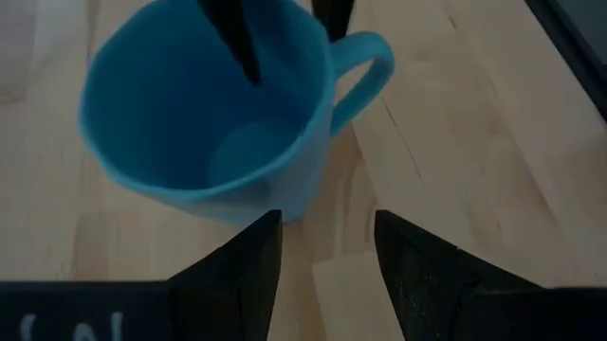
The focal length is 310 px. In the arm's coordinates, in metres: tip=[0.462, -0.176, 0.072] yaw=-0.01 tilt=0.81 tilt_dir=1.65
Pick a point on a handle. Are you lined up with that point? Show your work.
Handle: pixel (363, 46)
Spot straight below the gripper: (335, 261)
Error right in the image ~ 0.014 m
Error up in the image ~ 0.065 m
Image right, in the arm's axes = (cos(yaw), sin(yaw)) = (cos(-0.01), sin(-0.01)) = (1.000, -0.010)
Image up, in the arm's axes = (-sin(yaw), cos(yaw)) = (0.010, 1.000)
Move = error right * image right + error up * image up = 0.014 * (1.000, -0.010) + 0.065 * (0.010, 1.000) = (0.015, 0.065) m
Target = tip + move = (0.462, -0.176) + (0.015, 0.065) = (0.477, -0.111) m
Distance to move = sqrt(0.015**2 + 0.065**2) = 0.067 m
Lined up (within 0.02 m)? 0.067 >= 0.02, so no
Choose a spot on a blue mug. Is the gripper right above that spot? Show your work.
Blue mug: pixel (211, 141)
Spot straight below the gripper: (335, 261)
Error right in the image ~ -0.065 m
Error up in the image ~ 0.059 m
Image right, in the arm's axes = (cos(yaw), sin(yaw)) = (cos(-0.01), sin(-0.01)) = (1.000, -0.010)
Image up, in the arm's axes = (-sin(yaw), cos(yaw)) = (0.010, 1.000)
Move = error right * image right + error up * image up = -0.065 * (1.000, -0.010) + 0.059 * (0.010, 1.000) = (-0.064, 0.060) m
Target = tip + move = (0.462, -0.176) + (-0.064, 0.060) = (0.398, -0.116) m
Distance to move = sqrt((-0.064)**2 + 0.060**2) = 0.088 m
Lined up (within 0.02 m)? 0.088 >= 0.02, so no
